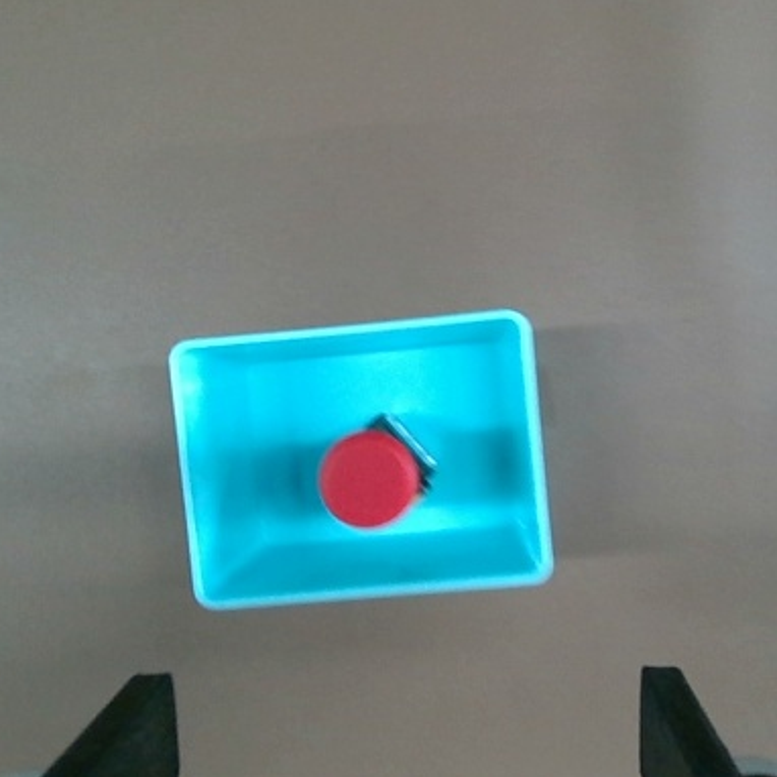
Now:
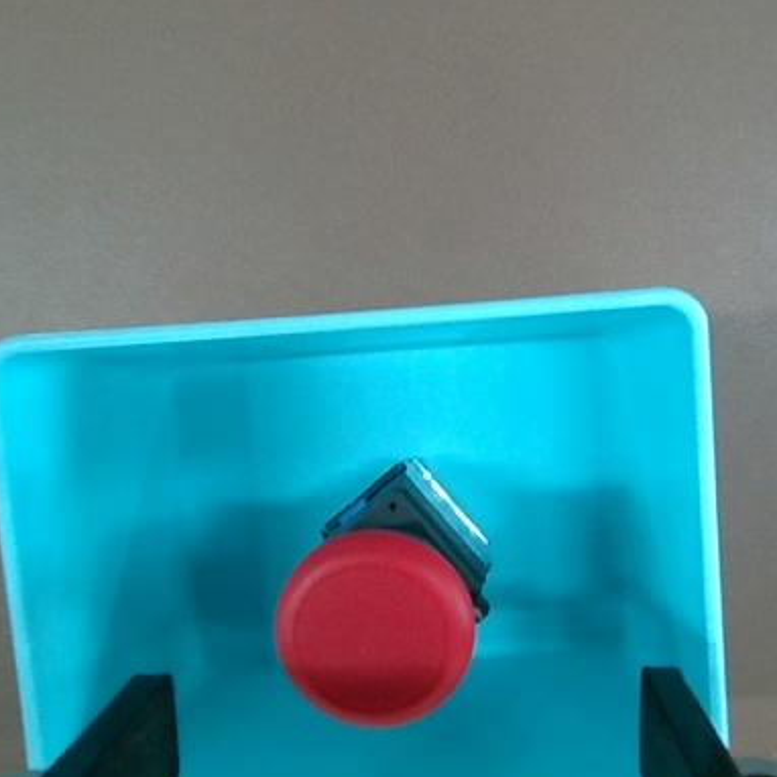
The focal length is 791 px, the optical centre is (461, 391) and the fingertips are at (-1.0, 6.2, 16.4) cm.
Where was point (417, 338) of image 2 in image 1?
[392, 343]
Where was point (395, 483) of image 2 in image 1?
[379, 422]
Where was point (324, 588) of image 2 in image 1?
[342, 457]
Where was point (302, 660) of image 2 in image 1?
[330, 494]
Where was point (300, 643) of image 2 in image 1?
[330, 485]
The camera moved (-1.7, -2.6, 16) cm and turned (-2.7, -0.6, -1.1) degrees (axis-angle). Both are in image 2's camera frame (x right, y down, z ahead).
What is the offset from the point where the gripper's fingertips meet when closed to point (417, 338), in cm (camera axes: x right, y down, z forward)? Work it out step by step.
Same point in image 1: (392, 343)
Lens distortion: small
With the camera's turn undone = (392, 343) rotated by (2.7, 0.6, 1.1) degrees = (401, 304)
Parallax in y = 304 − 338 = -34 px
Pixels from centre = 304 − 391 = -87 px
Depth = (focal length × move down − pixels from centre × move ahead) ÷ parallax = (791 × (-2.6) − (-87) × 16) ÷ (-34) = (-2056.6 − (-1392)) ÷ (-34) = -664.6 ÷ (-34) = 19.5 cm
Right of the camera = (x − centre x) × depth ÷ focal length = (417 − 461) × 19.5 ÷ 791 = -1.1 cm
Down from the camera = (y − centre y) × depth ÷ focal length = (338 − 391) × 19.5 ÷ 791 = -1.3 cm
From the fingertips = (right, down, depth) − fingertips = (-1.1, -1.3, 19.5) − (-1.0, 6.2, 16.4) = (-0.1, -7.5, 3.1) cm
If I closed now, would that point be between the fingertips? no
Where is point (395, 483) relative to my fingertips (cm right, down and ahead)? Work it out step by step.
Same point in image 1: (379, 422)
Lens distortion: small
With the camera's turn undone = (379, 422) rotated by (2.7, 0.6, 1.1) degrees = (387, 383)
Parallax in y = 383 − 483 = -100 px
Pixels from centre = 383 − 391 = -8 px
Depth = (focal length × move down − pixels from centre × move ahead) ÷ parallax = (791 × (-2.6) − (-8) × 16) ÷ (-100) = (-2056.6 − (-128)) ÷ (-100) = -1928.6 ÷ (-100) = 19.3 cm
Right of the camera = (x − centre x) × depth ÷ focal length = (395 − 461) × 19.3 ÷ 791 = -1.6 cm
Down from the camera = (y − centre y) × depth ÷ focal length = (483 − 391) × 19.3 ÷ 791 = 2.2 cm
From the fingertips = (right, down, depth) − fingertips = (-1.6, 2.2, 19.3) − (-1.0, 6.2, 16.4) = (-0.6, -4.0, 2.9) cm
If I closed now, would that point be between the fingertips? no
